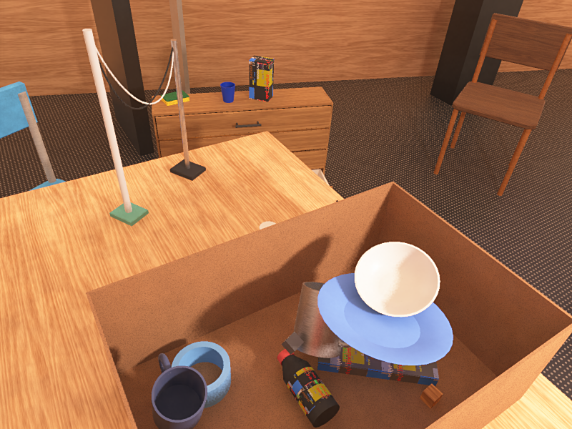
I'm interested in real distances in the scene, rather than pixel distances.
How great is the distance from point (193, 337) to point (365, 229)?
41.1 cm

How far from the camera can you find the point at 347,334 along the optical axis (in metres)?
0.642

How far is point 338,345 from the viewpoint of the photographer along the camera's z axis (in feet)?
2.460

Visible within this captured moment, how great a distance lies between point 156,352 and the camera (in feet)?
2.616

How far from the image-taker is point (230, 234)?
1.075 meters

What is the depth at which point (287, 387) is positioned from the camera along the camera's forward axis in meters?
0.772

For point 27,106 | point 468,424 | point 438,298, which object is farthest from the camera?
point 27,106

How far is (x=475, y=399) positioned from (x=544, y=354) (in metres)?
0.172

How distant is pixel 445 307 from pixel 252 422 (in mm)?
431

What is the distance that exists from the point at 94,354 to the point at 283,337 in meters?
0.351

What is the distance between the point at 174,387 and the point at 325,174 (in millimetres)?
2053

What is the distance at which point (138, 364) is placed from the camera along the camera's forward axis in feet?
2.588

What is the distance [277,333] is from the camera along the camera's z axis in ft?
2.810

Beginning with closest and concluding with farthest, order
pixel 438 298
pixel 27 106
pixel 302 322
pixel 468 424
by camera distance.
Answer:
1. pixel 468 424
2. pixel 302 322
3. pixel 438 298
4. pixel 27 106

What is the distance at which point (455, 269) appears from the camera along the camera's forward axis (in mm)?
817

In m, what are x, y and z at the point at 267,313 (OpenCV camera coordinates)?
(-0.037, 0.201, 0.892)

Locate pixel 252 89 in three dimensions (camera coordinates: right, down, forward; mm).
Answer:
(-152, -572, 2002)

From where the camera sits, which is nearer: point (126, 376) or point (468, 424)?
point (468, 424)

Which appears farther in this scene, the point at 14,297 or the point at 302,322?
the point at 14,297

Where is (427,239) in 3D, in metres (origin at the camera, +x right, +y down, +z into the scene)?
(0.276, 0.048, 0.855)

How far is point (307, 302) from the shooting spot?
29.29 inches

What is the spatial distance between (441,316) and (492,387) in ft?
0.537
